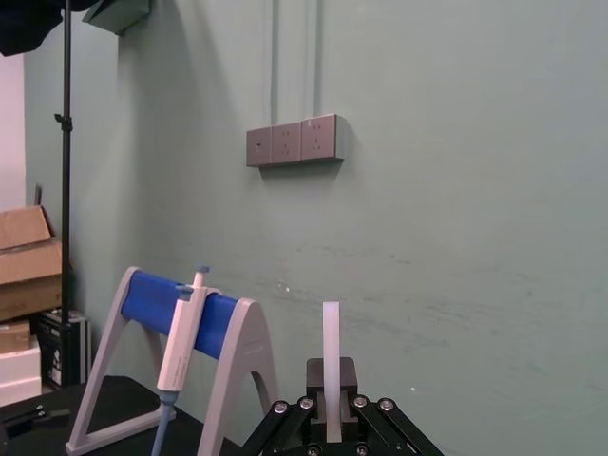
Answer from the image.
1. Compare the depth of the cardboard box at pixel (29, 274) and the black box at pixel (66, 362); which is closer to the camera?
The black box
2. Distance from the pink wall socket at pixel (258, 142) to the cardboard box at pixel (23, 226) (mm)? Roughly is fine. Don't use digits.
One thousand two hundred eighty millimetres
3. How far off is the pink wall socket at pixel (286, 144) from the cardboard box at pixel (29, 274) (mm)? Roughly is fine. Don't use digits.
One thousand three hundred forty-four millimetres
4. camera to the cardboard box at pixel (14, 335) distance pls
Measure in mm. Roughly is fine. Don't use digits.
One thousand four hundred forty-seven millimetres
